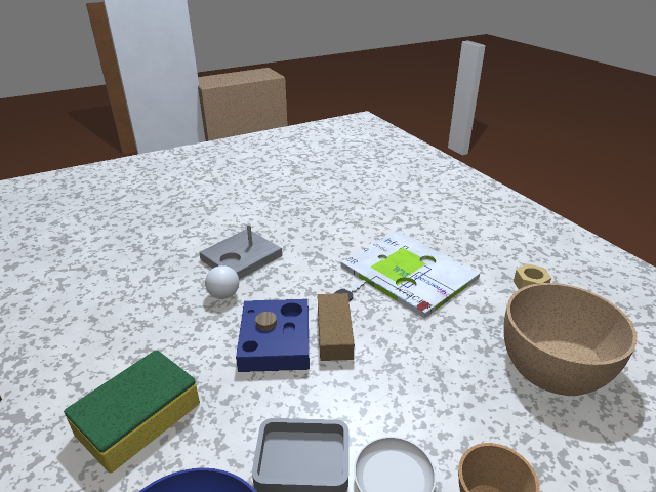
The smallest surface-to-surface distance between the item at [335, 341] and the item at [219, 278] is 10.4 centimetres.
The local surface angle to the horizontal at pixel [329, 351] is 89 degrees.
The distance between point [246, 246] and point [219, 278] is 11.1 centimetres.
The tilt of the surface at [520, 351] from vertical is 5 degrees.
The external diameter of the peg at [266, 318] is 2.4 centimetres.
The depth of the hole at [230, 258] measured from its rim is 0.8 centimetres.
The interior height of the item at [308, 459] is 1.4 centimetres.
